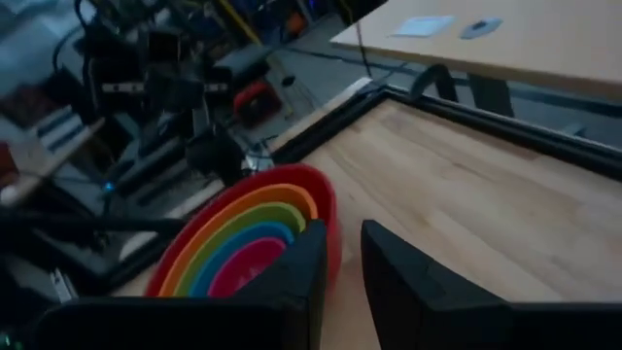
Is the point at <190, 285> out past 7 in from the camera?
Yes
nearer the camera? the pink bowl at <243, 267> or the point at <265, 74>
pink bowl at <243, 267>
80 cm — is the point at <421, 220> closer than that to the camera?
Yes
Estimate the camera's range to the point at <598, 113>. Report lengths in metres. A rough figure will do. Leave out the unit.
0.36
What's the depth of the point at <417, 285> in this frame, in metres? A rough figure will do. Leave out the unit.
0.06
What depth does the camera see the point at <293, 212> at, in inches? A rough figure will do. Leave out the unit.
15
